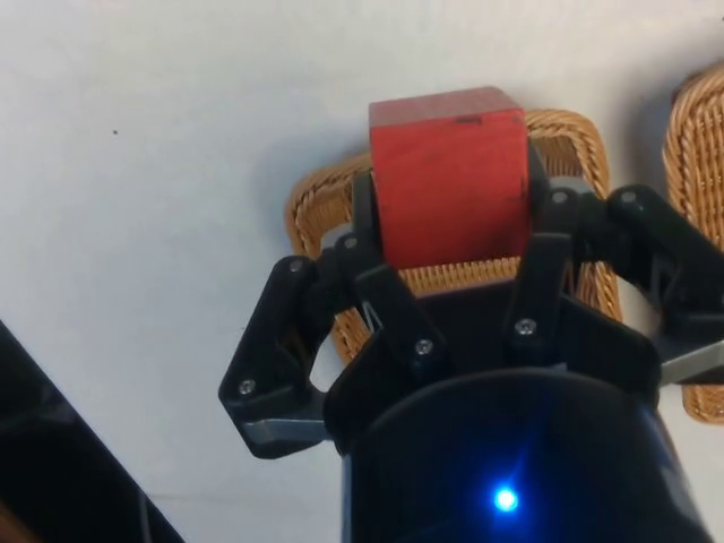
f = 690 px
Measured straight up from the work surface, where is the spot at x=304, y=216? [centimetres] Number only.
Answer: 6.4
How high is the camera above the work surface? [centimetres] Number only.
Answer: 42.6
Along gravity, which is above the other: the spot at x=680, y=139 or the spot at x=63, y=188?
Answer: spot at x=680, y=139
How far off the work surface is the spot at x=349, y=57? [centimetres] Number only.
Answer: 0.0
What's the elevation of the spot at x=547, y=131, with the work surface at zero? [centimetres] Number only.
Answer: 6.4
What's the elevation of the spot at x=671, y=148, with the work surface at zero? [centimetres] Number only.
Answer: 6.5
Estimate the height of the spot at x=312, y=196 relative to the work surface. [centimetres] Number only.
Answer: 6.7
